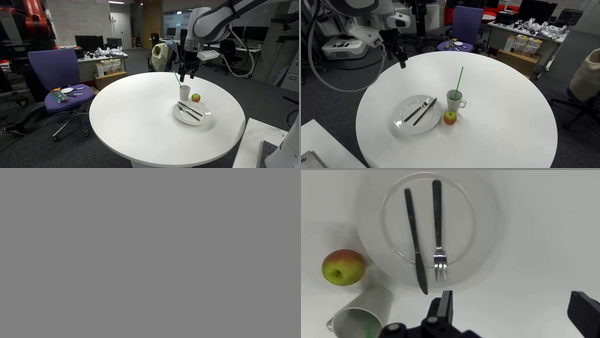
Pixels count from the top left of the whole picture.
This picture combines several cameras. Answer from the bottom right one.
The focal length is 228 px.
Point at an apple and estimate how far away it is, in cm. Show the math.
Position in the image: (343, 267)
Endpoints: (344, 249), (344, 285)
Size in the image = 285 - 249 = 36 px
Physical size ~ 6.6 cm
Depth = focal length * physical size / size in the image = 228 * 6.6 / 36 = 41.8 cm
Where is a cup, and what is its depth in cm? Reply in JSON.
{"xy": [362, 315], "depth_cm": 46.4}
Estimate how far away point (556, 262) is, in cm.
47.6
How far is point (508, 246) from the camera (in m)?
0.455
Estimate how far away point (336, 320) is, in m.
0.400
